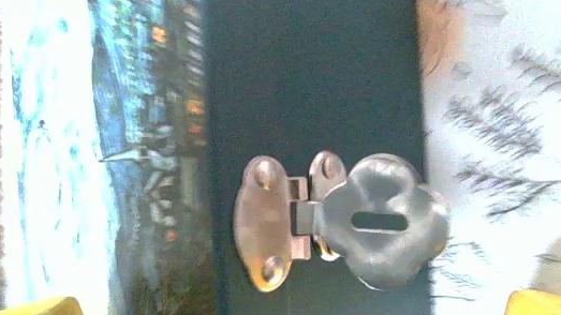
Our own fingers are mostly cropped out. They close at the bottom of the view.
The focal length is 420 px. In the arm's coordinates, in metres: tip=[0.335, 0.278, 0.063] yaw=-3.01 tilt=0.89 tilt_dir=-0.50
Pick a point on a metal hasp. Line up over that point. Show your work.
Metal hasp: at (276, 215)
Where the gripper would land: (294, 313)
Gap right in the picture ≈ 0.003 m
Gap up in the picture ≈ 0.022 m
Picture right, in the arm's axes = (cos(yaw), sin(yaw)) = (cos(-3.01), sin(-3.01)) = (-0.991, -0.131)
Picture up, in the arm's axes = (-sin(yaw), cos(yaw)) = (0.131, -0.991)
Move = gap right · picture right + gap up · picture up = 0.003 · (-0.991, -0.131) + 0.022 · (0.131, -0.991) = (0.000, -0.022) m
Target = tip + move = (0.335, 0.278) + (0.000, -0.022) = (0.335, 0.256) m
Distance to move = √(0.000² + (-0.022)²) = 0.022 m
Lined up before moving (within 0.02 m)? 0.022 ≥ 0.02, so no
